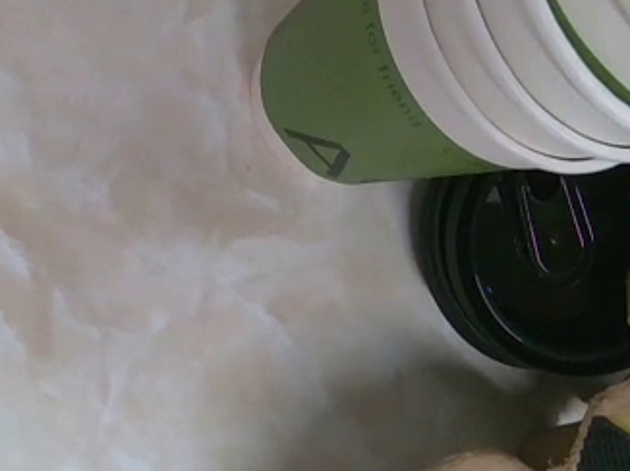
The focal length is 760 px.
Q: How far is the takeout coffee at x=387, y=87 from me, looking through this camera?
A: 188 mm
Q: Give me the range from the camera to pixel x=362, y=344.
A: 280 mm
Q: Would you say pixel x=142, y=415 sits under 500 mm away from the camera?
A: Yep
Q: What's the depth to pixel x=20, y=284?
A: 222 mm
